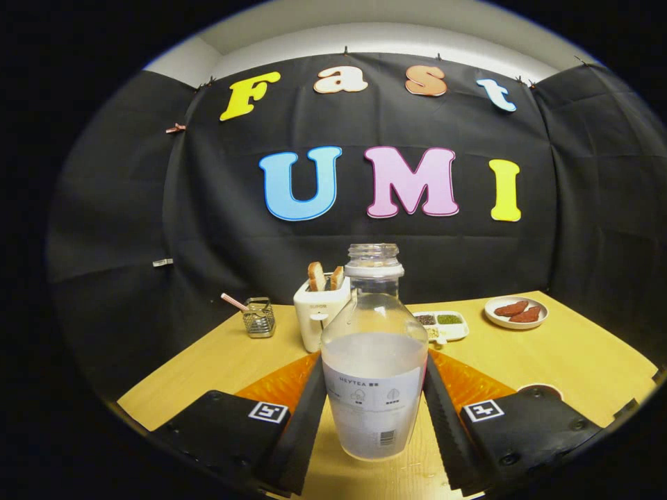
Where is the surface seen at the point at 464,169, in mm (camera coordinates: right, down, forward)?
(491, -372, 730)

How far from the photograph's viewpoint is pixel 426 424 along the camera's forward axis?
209mm

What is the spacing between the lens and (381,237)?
795 mm

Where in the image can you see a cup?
(540, 389)

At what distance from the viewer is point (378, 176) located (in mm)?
763

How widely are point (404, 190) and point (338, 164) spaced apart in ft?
0.86

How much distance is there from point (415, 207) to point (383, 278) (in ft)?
2.44

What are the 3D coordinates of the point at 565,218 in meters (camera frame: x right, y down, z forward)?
(1.107, -0.205, 0.659)

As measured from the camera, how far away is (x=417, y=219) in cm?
77.5

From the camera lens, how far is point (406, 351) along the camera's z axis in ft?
0.29

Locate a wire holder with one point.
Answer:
(259, 318)

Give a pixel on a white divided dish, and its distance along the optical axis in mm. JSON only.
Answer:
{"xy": [446, 325], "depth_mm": 509}

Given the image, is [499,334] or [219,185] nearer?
[499,334]

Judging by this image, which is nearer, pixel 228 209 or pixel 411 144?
pixel 411 144

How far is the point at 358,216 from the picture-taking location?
0.79m

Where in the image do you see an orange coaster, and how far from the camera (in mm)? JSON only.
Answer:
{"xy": [283, 382], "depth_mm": 94}

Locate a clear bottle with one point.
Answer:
(373, 376)

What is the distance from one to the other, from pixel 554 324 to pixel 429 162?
768 millimetres

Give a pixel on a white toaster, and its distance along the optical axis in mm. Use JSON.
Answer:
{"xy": [319, 314], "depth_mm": 459}

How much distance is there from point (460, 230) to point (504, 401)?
84.7 centimetres

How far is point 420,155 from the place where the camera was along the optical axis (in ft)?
2.42

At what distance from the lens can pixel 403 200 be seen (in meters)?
0.77

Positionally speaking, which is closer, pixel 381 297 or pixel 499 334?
pixel 381 297
